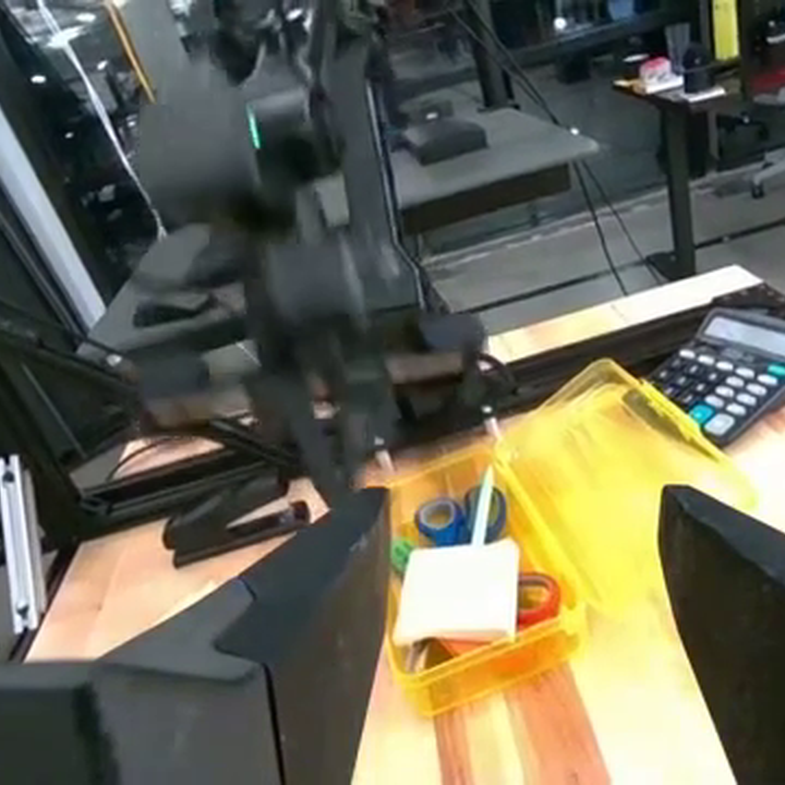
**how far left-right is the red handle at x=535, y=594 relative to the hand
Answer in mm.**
34 mm to the right

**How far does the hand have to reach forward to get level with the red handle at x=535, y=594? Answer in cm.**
Around 29.8 cm

